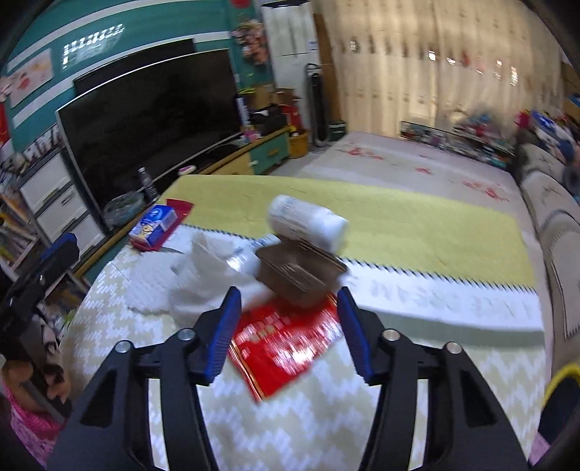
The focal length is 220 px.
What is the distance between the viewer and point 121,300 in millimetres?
236

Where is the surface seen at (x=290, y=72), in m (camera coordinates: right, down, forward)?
(0.026, -1.752, 1.896)

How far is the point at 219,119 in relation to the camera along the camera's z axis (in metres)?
1.65

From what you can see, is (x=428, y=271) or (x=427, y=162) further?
(x=427, y=162)

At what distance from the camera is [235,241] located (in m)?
0.29

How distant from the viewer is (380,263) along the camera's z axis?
0.751 feet

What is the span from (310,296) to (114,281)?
0.30 metres

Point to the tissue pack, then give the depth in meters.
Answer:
[154,222], 0.306 meters

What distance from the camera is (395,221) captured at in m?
0.26

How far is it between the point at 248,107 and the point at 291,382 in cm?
211.4

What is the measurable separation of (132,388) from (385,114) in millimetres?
2821

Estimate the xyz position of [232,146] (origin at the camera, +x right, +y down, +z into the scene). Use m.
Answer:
(-0.450, -0.746, 1.675)

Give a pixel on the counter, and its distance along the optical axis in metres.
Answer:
(326, 416), 0.128 metres

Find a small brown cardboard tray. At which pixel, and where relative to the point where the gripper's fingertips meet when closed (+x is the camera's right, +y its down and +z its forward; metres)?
(301,269), offset (0.009, -0.010, 0.050)

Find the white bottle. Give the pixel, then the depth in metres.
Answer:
(306, 222), 0.244 metres

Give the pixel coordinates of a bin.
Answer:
(560, 377)

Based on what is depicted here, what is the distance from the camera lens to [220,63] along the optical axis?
1.38m

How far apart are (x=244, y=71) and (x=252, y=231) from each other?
228.5 centimetres

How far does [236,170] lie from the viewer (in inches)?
64.75

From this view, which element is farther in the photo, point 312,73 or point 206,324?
point 312,73

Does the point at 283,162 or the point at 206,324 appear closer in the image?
the point at 206,324

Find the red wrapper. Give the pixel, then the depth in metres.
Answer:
[285, 347], 0.169 metres

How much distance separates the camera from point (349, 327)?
0.286 feet
